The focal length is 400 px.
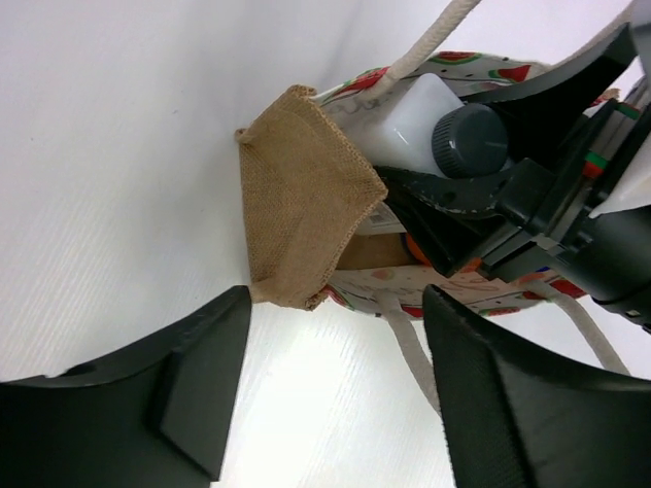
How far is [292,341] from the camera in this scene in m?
0.338

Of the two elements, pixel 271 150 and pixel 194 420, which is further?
pixel 271 150

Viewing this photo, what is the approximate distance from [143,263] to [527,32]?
0.444 m

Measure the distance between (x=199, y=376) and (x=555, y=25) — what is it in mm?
522

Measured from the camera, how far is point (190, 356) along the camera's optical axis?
0.088m

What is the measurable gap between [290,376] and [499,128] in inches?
9.77

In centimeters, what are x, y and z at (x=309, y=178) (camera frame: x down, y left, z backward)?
(-4.2, 1.0, -26.0)

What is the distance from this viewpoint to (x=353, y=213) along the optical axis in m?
0.204

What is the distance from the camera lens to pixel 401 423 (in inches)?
14.53

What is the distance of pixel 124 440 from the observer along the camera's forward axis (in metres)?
0.063

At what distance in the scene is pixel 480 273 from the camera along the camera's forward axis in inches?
8.37

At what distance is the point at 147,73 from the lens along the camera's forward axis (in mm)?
306

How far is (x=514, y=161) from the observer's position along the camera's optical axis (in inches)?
7.89

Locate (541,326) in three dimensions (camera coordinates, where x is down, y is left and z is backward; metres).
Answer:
(0.088, -0.231, -0.424)

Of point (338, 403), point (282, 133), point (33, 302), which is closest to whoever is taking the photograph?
point (282, 133)

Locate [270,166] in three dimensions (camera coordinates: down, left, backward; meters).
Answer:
(-0.059, 0.042, -0.305)

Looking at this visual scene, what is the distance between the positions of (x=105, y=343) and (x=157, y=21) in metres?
0.247

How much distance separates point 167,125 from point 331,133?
178mm

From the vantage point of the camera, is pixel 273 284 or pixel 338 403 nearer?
pixel 273 284

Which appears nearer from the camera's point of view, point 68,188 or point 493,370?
point 493,370

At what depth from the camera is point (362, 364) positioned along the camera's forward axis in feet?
1.172

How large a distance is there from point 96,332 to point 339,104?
235mm

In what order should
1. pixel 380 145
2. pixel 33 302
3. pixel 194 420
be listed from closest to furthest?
pixel 194 420
pixel 380 145
pixel 33 302
